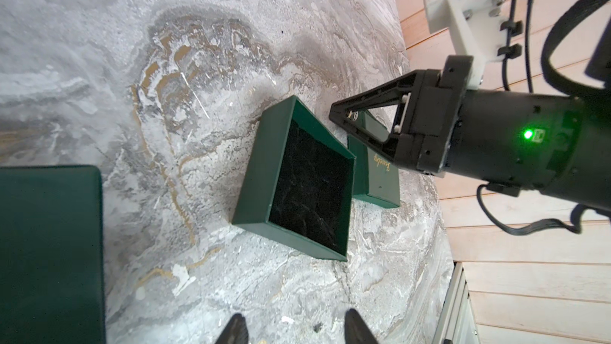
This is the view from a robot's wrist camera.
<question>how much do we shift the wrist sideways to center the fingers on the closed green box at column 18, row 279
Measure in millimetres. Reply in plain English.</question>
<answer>The left/right displacement of the closed green box at column 18, row 279 relative to the tool tip is 71 millimetres to the left.</answer>
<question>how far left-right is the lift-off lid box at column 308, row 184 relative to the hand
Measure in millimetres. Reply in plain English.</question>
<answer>To be in line with the lift-off lid box at column 308, row 184, the fingertips should slide 9 millimetres to the right.</answer>
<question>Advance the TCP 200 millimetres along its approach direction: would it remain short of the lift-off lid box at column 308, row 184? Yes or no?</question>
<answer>No</answer>
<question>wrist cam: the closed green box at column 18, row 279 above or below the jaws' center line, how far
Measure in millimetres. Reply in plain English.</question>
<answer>To line the gripper up with the closed green box at column 18, row 279 in its own frame, it must move 37 millimetres up.</answer>
